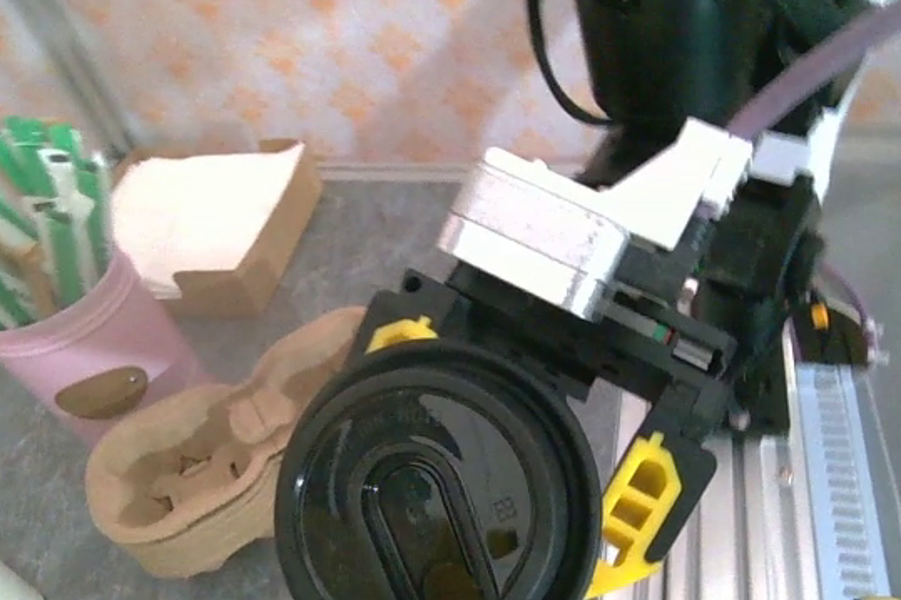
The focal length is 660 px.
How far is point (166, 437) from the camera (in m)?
0.432
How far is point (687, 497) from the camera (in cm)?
19.6
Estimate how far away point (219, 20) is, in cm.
73.5
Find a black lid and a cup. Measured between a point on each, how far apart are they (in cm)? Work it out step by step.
Black lid: at (437, 502), depth: about 15.7 cm
Cup: at (109, 353), depth: about 43.0 cm
Offset in the image plane: about 24.9 cm
Depth offset = 43.0 - 15.7 = 27.3 cm
Distance = sqrt(offset in the image plane^2 + depth offset^2) = sqrt(24.9^2 + 27.3^2) = 36.9 cm
